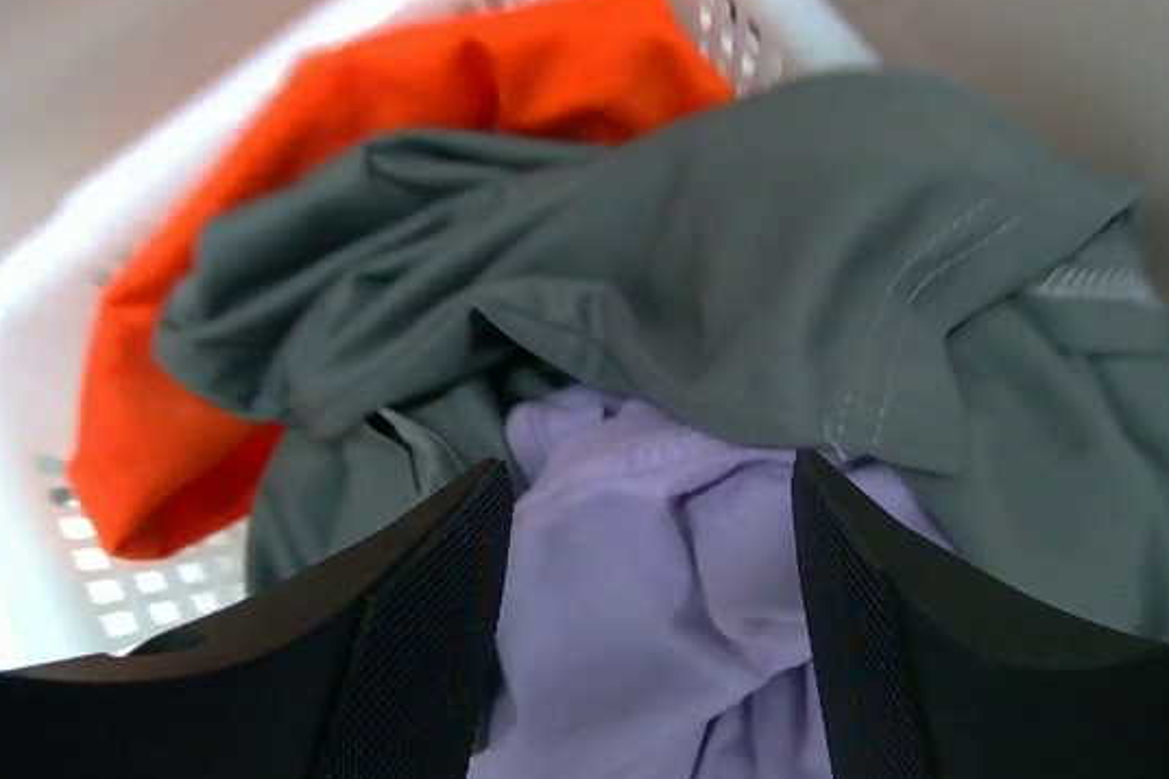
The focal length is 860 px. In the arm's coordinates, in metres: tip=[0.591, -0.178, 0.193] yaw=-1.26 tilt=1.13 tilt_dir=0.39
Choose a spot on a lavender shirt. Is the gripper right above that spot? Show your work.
Lavender shirt: at (653, 596)
Where the gripper would land: (672, 488)
Gap right in the image ≈ -0.005 m
Gap up in the image ≈ -0.020 m
Image right, in the arm's axes = (cos(yaw), sin(yaw)) = (cos(-1.26), sin(-1.26)) = (0.306, -0.952)
Image up, in the arm's axes = (-sin(yaw), cos(yaw)) = (0.952, 0.306)
Move = gap right × image right + gap up × image up = -0.005 × (0.306, -0.952) + (-0.020) × (0.952, 0.306) = (-0.021, -0.001) m
Goal = tip + move = (0.591, -0.178) + (-0.021, -0.001) = (0.570, -0.179) m
Distance to move = √((-0.021)² + (-0.001)²) = 0.021 m
Lined up (within 0.02 m)? 0.021 ≥ 0.02, so no
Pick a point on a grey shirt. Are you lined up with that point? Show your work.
Grey shirt: at (718, 247)
Where the gripper would land: (672, 488)
Gap right in the image ≈ 0.010 m
Gap up in the image ≈ 0.053 m
Image right, in the arm's axes = (cos(yaw), sin(yaw)) = (cos(-1.26), sin(-1.26)) = (0.306, -0.952)
Image up, in the arm's axes = (-sin(yaw), cos(yaw)) = (0.952, 0.306)
Move = gap right × image right + gap up × image up = 0.010 × (0.306, -0.952) + 0.053 × (0.952, 0.306) = (0.054, 0.007) m
Goal = tip + move = (0.591, -0.178) + (0.054, 0.007) = (0.645, -0.171) m
Distance to move = √(0.054² + 0.007²) = 0.054 m
Lined up (within 0.02 m)? 0.054 ≥ 0.02, so no
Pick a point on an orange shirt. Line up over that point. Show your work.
Orange shirt: at (413, 94)
Where the gripper would land: (672, 488)
Gap right in the image ≈ -0.075 m
Gap up in the image ≈ 0.111 m
Image right, in the arm's axes = (cos(yaw), sin(yaw)) = (cos(-1.26), sin(-1.26)) = (0.306, -0.952)
Image up, in the arm's axes = (-sin(yaw), cos(yaw)) = (0.952, 0.306)
Move = gap right × image right + gap up × image up = -0.075 × (0.306, -0.952) + 0.111 × (0.952, 0.306) = (0.083, 0.105) m
Goal = tip + move = (0.591, -0.178) + (0.083, 0.105) = (0.674, -0.073) m
Distance to move = √(0.083² + 0.105²) = 0.134 m
Lined up already (within 0.02 m)? 0.134 ≥ 0.02, so no
